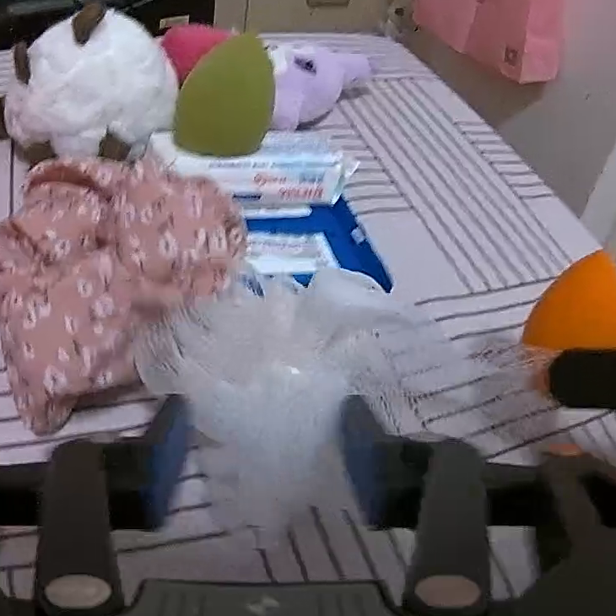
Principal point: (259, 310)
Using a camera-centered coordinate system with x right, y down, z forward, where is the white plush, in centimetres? [-7.5, -7.7, 25.8]
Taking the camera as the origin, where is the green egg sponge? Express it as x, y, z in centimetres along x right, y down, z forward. [-1.4, -6.9, 25.6]
